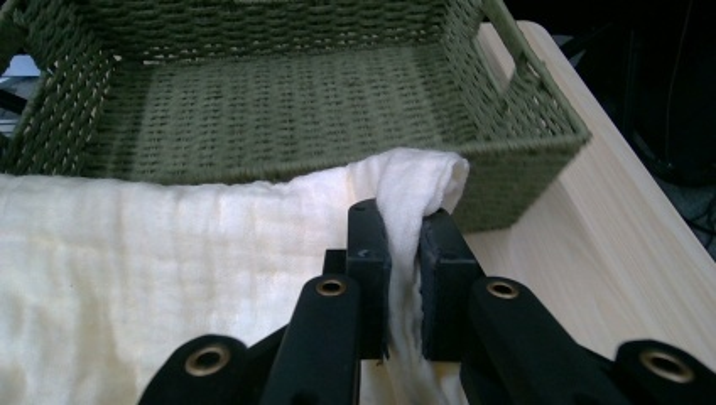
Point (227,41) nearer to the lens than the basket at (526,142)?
nope

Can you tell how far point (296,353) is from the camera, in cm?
I'd estimate 5.3 centimetres.

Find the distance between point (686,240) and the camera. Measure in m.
Close to 0.319 metres.

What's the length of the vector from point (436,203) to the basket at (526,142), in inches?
They're about 6.2 inches apart.

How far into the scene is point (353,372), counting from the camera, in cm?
Close to 5.1 centimetres.

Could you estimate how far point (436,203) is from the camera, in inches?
It's about 3.7 inches away.

